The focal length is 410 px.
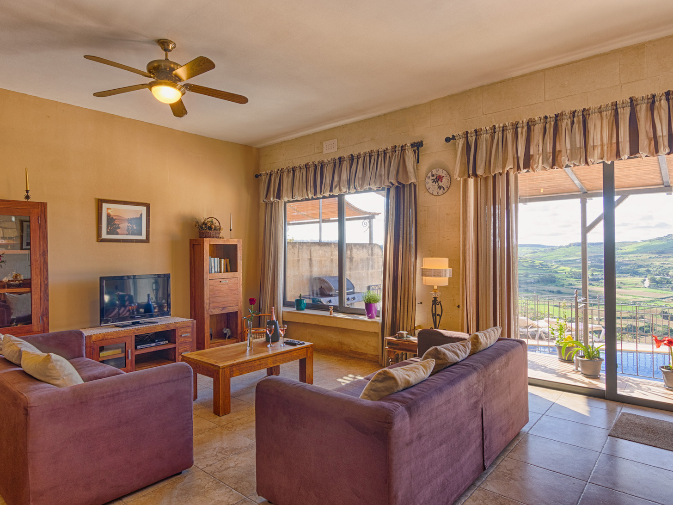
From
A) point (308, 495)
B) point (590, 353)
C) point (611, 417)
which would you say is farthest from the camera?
point (590, 353)

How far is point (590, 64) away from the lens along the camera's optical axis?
3.47 m

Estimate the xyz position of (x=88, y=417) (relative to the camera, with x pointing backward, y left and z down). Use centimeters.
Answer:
(-200, 123, 81)

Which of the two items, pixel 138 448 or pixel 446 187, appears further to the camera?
pixel 446 187

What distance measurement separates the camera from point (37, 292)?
12.2 feet

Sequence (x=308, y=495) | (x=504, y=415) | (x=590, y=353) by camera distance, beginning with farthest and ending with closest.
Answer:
(x=590, y=353) > (x=504, y=415) > (x=308, y=495)

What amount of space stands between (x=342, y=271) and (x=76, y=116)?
3.56 m

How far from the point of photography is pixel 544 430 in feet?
9.76

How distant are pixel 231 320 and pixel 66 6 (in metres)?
3.93

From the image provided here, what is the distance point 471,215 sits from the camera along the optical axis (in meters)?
4.08

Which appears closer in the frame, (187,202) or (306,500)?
(306,500)

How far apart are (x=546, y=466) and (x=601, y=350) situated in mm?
1970

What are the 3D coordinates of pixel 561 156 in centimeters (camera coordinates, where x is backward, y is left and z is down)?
(-355, -192, -82)

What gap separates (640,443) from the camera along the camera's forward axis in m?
2.77

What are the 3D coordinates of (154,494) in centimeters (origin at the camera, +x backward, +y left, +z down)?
(-220, 99, 131)

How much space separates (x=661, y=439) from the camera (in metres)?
2.82

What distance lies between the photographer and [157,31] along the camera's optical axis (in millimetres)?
2977

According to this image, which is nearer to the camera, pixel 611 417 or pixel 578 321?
pixel 611 417

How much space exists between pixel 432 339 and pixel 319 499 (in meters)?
2.05

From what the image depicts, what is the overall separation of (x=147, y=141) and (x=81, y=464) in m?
4.04

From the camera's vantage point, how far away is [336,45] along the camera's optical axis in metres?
3.28

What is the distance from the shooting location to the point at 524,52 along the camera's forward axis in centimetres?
346

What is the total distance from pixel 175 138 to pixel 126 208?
116 centimetres
